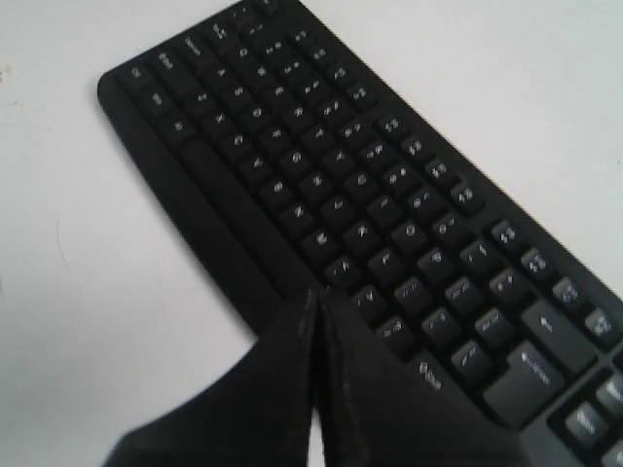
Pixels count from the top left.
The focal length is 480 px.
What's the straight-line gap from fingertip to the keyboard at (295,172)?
Approximately 5.8 in.

